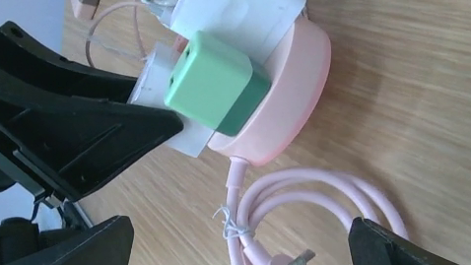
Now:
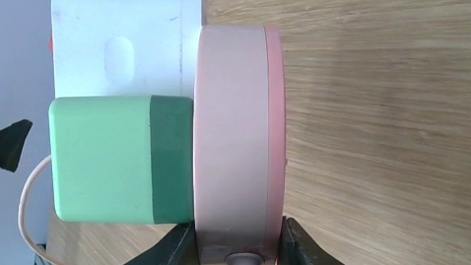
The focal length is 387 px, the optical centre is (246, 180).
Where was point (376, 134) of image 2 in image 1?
[465, 65]
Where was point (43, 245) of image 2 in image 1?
hidden
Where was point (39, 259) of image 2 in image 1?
hidden
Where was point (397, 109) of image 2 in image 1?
out of view
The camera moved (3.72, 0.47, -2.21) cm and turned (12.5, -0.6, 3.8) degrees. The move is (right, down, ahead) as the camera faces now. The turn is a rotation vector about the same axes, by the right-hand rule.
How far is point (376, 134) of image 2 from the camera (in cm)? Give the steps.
Match in image 1: (465, 65)
Lens distortion: small
Corrected for the turn = (465, 65) rotated by (-12.5, 0.6, -3.8) degrees = (456, 139)
Disparity in x = 456 - 376 = 80 px
Pixels from centre = 456 - 246 = 210 px
Depth = (focal length * move right - pixels from centre * move ahead) / disparity = (387 * 3.72 - 210 * (-2.21)) / 80 = (1439.64 - (-464.1)) / 80 = 1903.74 / 80 = 23.8 cm
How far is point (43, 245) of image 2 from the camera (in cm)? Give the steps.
Match in image 1: hidden, so can't triangulate
Estimated depth: about 87.4 cm
